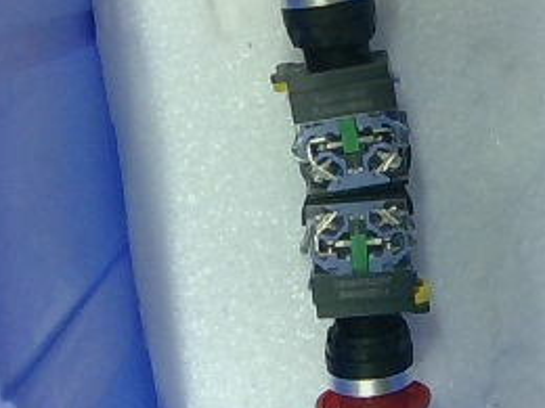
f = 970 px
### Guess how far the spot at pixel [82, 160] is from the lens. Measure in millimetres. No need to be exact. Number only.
309

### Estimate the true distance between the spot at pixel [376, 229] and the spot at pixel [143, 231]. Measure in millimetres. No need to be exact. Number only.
84

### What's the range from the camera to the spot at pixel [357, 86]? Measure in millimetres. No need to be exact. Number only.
294

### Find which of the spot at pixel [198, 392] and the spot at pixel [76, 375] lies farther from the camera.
spot at pixel [198, 392]

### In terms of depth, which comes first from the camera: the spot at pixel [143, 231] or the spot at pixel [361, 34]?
spot at pixel [361, 34]

